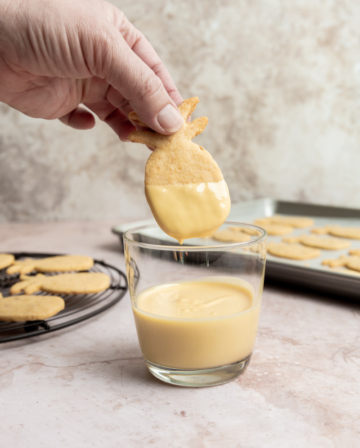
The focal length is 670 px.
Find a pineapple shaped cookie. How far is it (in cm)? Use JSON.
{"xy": [182, 179], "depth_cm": 38.3}
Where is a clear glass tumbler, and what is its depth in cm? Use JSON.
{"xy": [196, 301], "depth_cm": 38.7}
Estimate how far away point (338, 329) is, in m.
0.459
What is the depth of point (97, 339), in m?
0.447
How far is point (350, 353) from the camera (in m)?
0.419
